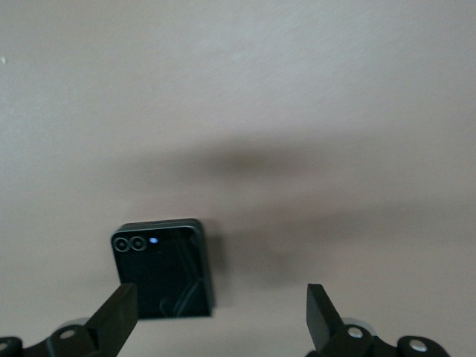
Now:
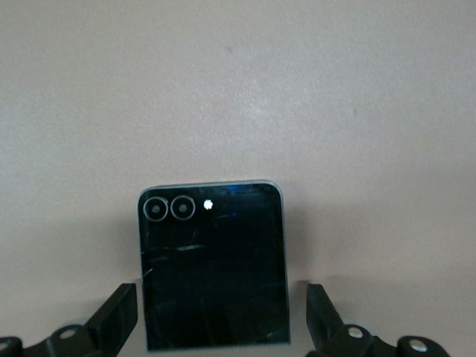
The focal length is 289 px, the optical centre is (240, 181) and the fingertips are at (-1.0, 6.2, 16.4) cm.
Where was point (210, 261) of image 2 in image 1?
[159, 273]
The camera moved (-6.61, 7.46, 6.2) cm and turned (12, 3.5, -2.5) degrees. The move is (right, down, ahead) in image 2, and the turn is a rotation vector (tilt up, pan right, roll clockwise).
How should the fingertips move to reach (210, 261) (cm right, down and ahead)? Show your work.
Match in image 1: (159, 273)
Lens distortion: small
With the camera's turn undone = (159, 273) rotated by (-12, -3.5, 2.5) degrees = (125, 344)
Parallax in x = 125 - 210 = -85 px
Pixels from centre = 125 - 240 = -115 px
Depth = (focal length * move right - pixels from centre * move ahead) / parallax = (289 * (-6.61) - (-115) * 6.2) / (-85) = (-1910.29 - (-713)) / (-85) = -1197.29 / (-85) = 14.1 cm
Right of the camera = (x - centre x) * depth / focal length = (210 - 240) * 14.1 / 289 = -1.5 cm
Down from the camera = (y - centre y) * depth / focal length = (261 - 181) * 14.1 / 289 = 3.9 cm
From the fingertips = (right, down, depth) - fingertips = (-1.5, 3.9, 14.1) - (-1.0, 6.2, 16.4) = (-0.5, -2.3, -2.3) cm
Between the fingers? no
